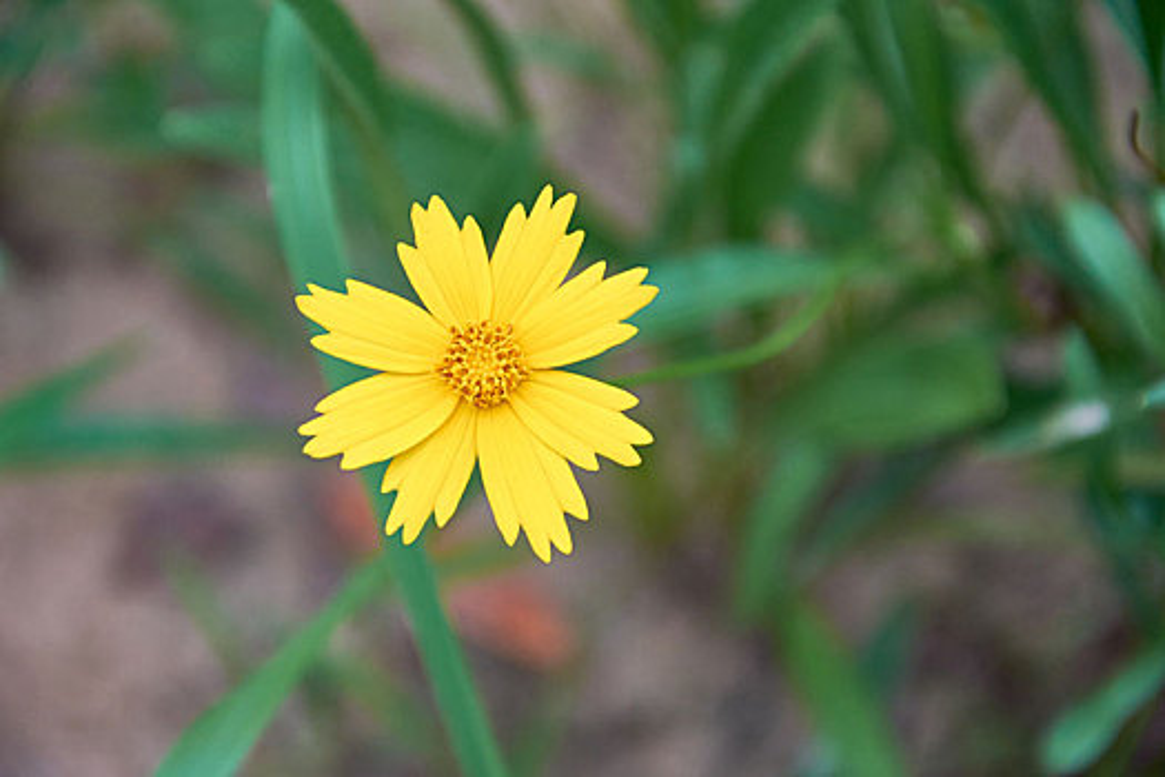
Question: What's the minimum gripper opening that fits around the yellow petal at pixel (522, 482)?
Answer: 1.0cm.

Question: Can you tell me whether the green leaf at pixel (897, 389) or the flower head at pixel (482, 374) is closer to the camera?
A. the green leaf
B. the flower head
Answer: B.

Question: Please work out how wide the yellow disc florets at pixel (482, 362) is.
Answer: 1.0cm.

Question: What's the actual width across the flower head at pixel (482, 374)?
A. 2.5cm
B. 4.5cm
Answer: B.

